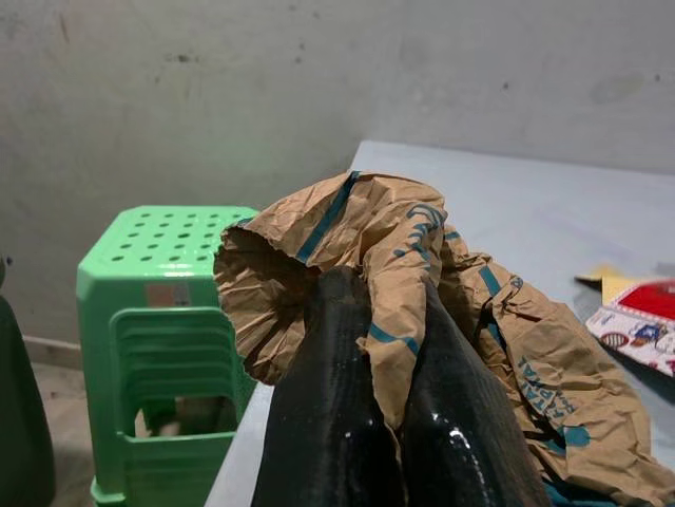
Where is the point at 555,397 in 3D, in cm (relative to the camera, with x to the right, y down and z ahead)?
(4.4, 3.0, 8.8)

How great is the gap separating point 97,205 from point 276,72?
19.08 inches

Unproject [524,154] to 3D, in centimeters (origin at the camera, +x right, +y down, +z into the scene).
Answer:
(36.1, -19.5, 83.4)

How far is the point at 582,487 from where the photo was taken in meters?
0.073

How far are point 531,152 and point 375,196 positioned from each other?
83.2cm

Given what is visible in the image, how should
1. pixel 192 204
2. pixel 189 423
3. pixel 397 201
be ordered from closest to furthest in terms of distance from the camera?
1. pixel 397 201
2. pixel 189 423
3. pixel 192 204

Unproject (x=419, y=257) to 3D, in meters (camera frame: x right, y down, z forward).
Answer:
(0.016, 0.001, 0.086)

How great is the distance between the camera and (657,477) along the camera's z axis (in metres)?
0.074

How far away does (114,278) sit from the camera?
1.836 ft

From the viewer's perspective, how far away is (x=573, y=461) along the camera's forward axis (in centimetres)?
7.6

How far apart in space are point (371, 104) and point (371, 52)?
0.089 m

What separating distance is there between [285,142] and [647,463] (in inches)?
32.09

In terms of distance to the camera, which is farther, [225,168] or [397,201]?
[225,168]

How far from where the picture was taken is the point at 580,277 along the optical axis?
0.354 meters

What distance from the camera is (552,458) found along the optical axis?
8.0 centimetres

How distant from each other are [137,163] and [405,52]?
1.866 ft

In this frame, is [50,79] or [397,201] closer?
[397,201]

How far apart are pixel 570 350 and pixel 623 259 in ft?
1.249

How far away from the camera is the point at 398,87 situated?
789 millimetres

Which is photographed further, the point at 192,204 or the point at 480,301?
the point at 192,204

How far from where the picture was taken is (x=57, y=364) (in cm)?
115.1

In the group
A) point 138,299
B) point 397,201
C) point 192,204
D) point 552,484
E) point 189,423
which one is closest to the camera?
point 552,484

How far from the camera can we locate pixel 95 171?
886 mm
